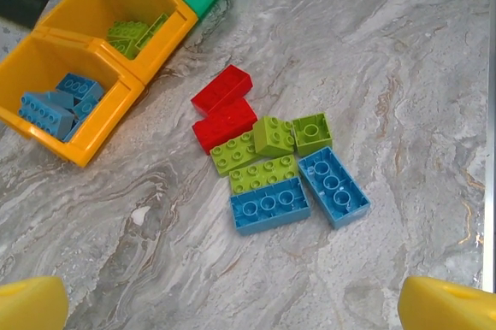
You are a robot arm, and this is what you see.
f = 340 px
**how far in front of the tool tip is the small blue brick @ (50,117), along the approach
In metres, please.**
0.297

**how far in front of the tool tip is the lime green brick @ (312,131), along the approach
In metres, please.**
0.232

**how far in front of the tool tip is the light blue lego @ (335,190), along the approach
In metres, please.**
0.174

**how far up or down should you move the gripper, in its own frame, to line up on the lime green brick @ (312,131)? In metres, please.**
0.031 down

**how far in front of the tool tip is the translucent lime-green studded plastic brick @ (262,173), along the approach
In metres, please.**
0.213

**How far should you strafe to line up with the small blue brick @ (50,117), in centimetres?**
20.6 left

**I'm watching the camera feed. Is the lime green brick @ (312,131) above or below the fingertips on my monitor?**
above

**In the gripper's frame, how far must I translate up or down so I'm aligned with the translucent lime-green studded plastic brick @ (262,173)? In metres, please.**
0.067 down

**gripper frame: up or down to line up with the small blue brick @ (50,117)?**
down

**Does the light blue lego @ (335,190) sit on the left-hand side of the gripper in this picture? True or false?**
false

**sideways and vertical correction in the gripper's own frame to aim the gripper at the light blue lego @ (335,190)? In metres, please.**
0.086 right / 0.062 down

